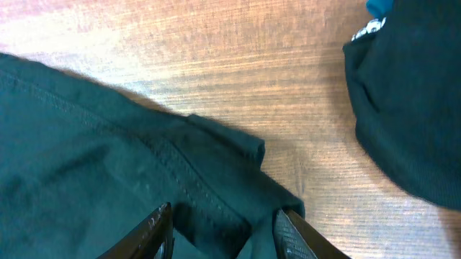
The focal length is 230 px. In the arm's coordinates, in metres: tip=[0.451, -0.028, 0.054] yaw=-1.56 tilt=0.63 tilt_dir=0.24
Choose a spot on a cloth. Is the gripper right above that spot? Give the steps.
Cloth: pixel (104, 157)
Spot straight below the gripper: (234, 207)
Error right in the picture ≈ -0.104 m
Error up in the picture ≈ 0.027 m
Picture right, in the arm's axes = (cos(yaw), sin(yaw)) = (cos(-1.56), sin(-1.56)) = (0.011, -1.000)
Picture up, in the arm's axes = (-sin(yaw), cos(yaw)) = (1.000, 0.011)
Move = error right × picture right + error up × picture up = -0.104 × (0.011, -1.000) + 0.027 × (1.000, 0.011) = (0.026, 0.104) m
Target = tip + move = (0.451, -0.028) + (0.026, 0.104) = (0.477, 0.076) m
Length of the move = √(0.026² + 0.104²) = 0.107 m
Lined up (within 0.02 m)? 0.107 ≥ 0.02, so no
